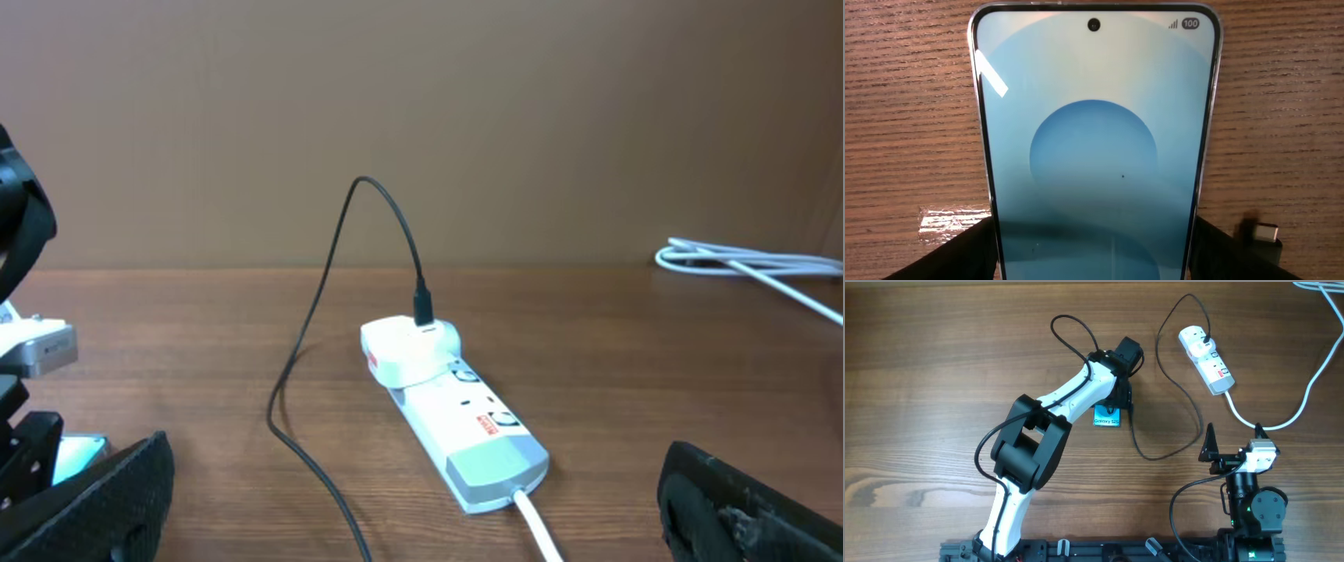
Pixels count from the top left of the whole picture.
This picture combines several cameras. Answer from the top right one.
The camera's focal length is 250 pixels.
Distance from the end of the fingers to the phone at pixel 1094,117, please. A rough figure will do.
5 cm
